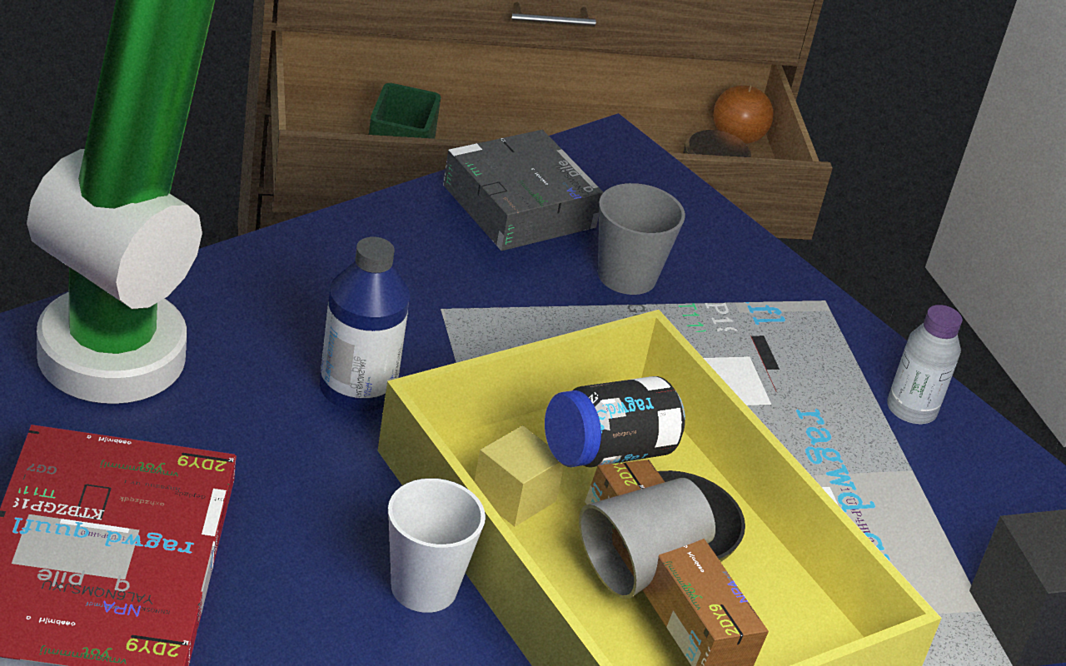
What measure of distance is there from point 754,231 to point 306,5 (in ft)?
2.476

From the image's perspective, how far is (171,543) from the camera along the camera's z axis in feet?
4.868

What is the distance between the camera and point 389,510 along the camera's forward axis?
1468 mm

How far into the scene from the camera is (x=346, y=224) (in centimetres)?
186.3

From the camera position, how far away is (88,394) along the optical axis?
1617 millimetres

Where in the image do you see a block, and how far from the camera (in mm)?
[519,475], 1560 mm

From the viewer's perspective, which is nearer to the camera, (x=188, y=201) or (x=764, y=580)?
(x=764, y=580)

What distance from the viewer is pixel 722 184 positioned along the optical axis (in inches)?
95.50

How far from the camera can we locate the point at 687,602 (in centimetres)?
144.5

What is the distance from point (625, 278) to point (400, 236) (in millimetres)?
211

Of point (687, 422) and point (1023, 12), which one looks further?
point (1023, 12)

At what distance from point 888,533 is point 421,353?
1.383 feet

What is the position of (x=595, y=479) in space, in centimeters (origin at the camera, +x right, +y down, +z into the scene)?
(4.8, 11.3, 154.8)

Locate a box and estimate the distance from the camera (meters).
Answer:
(522, 189), 1.875 meters

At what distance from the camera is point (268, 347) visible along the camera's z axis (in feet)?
5.616

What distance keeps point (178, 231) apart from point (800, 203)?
1.075m

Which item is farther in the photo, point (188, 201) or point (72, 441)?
point (188, 201)

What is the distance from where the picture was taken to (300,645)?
146.2 centimetres

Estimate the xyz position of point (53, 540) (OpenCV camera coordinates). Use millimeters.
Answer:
(-349, 151, 1468)
